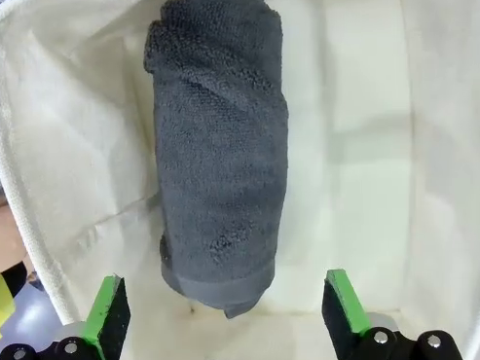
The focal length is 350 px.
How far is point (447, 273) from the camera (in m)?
0.177
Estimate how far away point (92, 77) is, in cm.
20.4
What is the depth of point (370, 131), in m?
0.227
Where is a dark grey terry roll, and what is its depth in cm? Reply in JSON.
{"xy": [219, 139], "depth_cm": 18.0}
